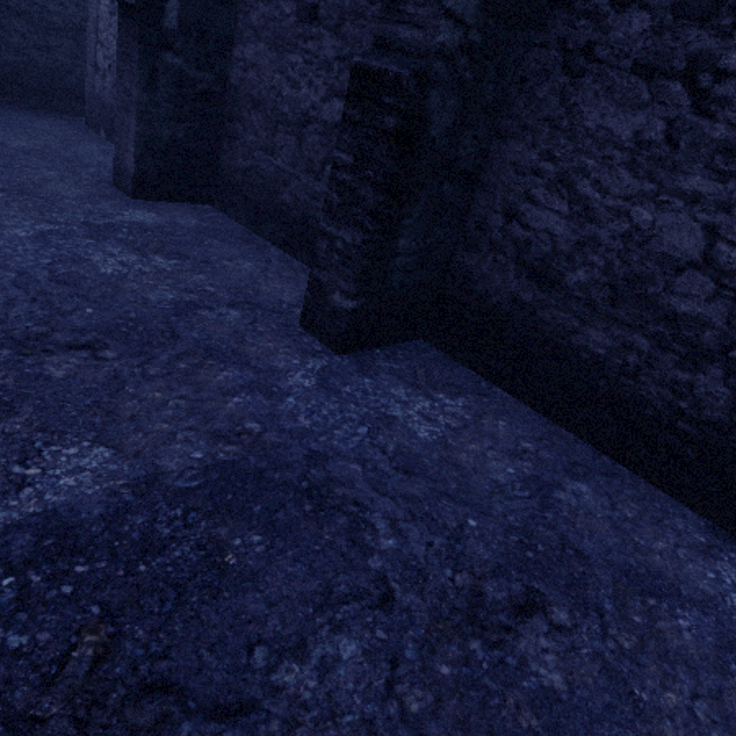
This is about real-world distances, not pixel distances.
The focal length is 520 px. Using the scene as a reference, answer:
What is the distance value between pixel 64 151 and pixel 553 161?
766cm

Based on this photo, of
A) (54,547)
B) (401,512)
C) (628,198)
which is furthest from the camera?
(628,198)

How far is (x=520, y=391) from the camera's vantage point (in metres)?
4.80

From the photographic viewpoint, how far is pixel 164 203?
24.1 ft

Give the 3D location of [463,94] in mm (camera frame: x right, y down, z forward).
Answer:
(771, -2185, 4081)

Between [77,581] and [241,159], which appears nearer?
[77,581]

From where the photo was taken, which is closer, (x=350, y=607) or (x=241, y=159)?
(x=350, y=607)

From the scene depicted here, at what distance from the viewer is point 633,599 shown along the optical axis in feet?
9.72

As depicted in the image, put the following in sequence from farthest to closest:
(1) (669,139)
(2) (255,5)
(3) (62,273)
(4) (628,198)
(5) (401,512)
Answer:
(2) (255,5)
(3) (62,273)
(4) (628,198)
(1) (669,139)
(5) (401,512)

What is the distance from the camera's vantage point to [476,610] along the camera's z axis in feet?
8.62

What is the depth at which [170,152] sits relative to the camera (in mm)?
7122

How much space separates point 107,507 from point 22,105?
11082 mm

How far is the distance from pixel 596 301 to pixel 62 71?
1143cm

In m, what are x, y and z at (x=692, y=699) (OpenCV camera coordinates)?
(1.57, 1.60, 2.48)

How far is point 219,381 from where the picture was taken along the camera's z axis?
3.84 m

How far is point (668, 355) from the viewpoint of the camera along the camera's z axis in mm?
3874

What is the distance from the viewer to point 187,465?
9.92 ft

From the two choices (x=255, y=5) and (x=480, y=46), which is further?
(x=255, y=5)

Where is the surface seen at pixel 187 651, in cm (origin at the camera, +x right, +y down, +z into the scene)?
(-70, 111, 213)

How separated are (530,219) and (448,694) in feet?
11.9

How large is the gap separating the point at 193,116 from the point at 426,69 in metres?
4.52

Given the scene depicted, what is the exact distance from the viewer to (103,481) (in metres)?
2.77

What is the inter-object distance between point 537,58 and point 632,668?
435 cm
